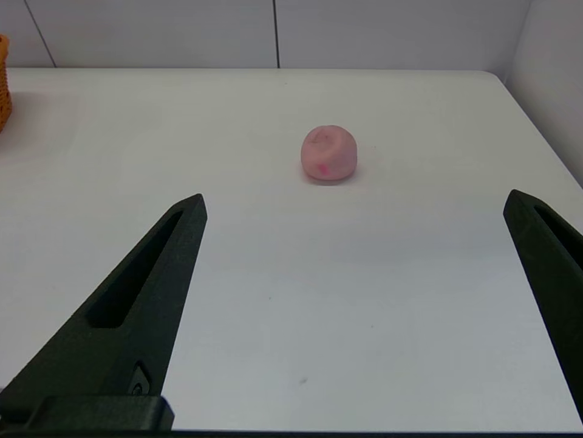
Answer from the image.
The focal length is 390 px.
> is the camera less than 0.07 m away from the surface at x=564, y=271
no
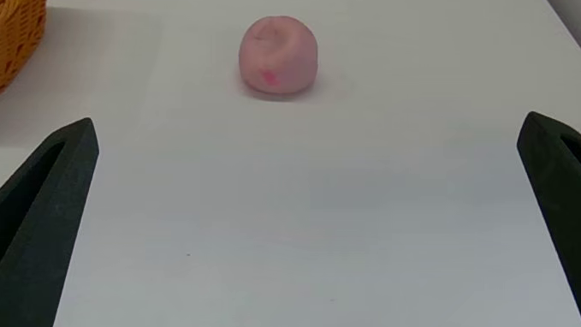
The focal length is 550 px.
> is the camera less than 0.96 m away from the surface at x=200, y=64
yes
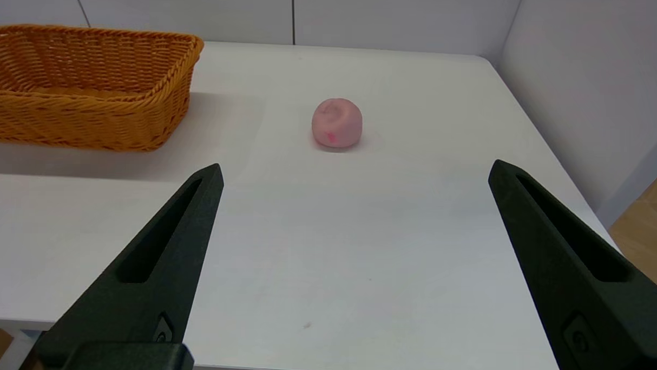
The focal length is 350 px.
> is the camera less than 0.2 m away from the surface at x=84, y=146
no
